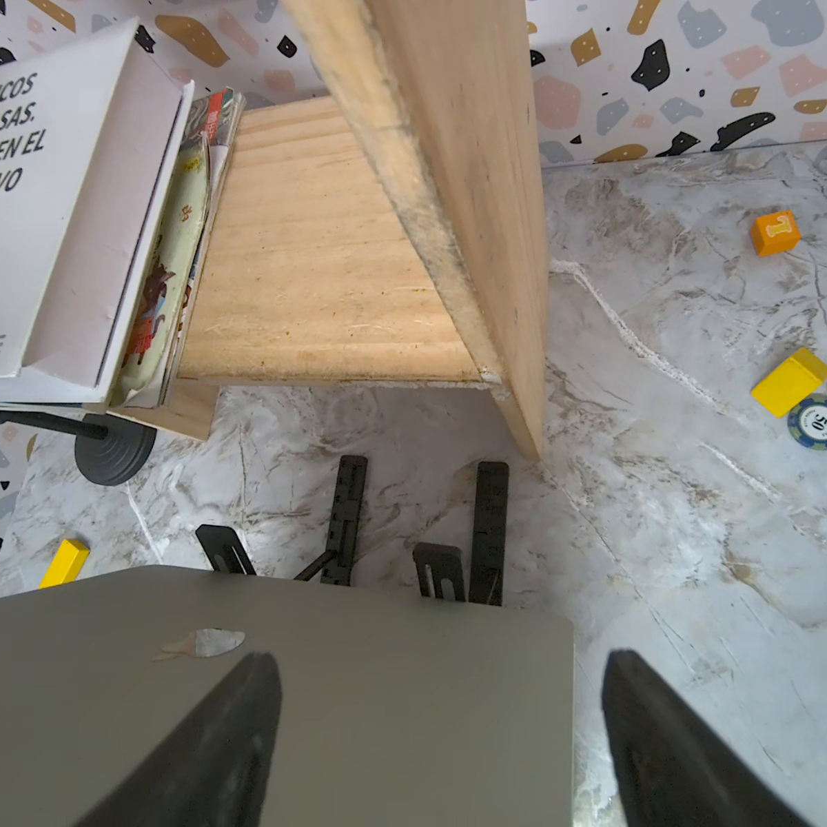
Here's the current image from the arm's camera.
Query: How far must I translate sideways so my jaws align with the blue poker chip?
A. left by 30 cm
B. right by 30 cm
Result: B.
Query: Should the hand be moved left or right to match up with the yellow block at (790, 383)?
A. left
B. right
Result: B.
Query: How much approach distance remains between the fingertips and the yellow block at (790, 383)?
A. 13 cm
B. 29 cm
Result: B.
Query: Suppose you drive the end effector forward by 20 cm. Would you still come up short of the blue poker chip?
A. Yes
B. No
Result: A.
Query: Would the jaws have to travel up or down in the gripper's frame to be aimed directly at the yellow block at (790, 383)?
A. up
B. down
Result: B.
